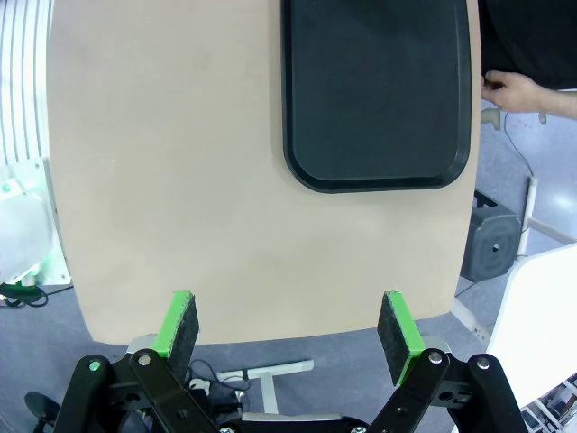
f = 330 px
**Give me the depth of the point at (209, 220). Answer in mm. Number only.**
398

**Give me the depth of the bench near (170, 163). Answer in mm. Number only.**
369

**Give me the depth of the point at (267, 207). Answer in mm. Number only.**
405

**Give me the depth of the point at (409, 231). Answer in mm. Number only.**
449

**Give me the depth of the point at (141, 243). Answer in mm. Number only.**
393

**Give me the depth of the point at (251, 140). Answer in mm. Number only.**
376

